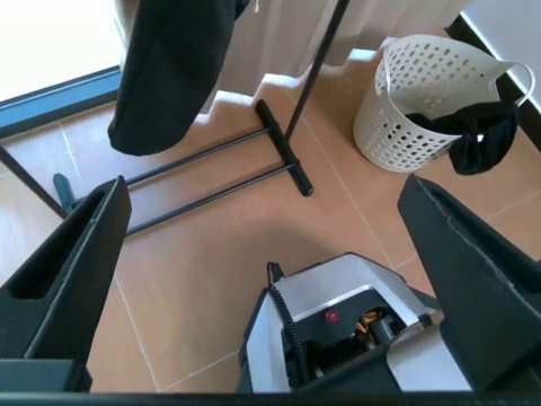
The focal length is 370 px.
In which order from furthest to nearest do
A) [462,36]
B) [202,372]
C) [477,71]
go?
[462,36] > [477,71] > [202,372]

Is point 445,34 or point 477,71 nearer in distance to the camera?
point 477,71

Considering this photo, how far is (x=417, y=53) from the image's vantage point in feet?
4.138

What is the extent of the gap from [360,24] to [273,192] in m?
0.642

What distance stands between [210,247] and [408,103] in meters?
0.931

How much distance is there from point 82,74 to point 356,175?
1.022 meters

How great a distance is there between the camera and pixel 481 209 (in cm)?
138.8

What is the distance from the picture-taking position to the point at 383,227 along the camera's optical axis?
1296 millimetres

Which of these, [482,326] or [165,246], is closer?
[482,326]

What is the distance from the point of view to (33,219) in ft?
3.607

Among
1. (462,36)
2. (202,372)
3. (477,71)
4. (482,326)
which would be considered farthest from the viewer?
(462,36)

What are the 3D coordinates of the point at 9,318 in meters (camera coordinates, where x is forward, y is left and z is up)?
(0.110, 0.083, -0.037)

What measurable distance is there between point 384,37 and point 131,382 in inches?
59.02

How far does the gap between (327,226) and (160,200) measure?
1.853ft

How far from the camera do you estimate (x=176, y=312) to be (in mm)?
1082

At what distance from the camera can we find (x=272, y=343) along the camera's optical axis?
872 mm

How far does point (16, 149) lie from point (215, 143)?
671mm

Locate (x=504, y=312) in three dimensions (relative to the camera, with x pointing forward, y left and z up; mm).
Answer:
(128, -77, -36)

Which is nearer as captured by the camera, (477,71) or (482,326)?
(482,326)

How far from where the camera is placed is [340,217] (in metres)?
1.283

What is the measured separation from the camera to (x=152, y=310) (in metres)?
1.073

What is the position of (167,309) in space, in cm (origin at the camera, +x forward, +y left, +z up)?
(108.2, 31.1, -31.9)

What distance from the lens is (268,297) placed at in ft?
2.987
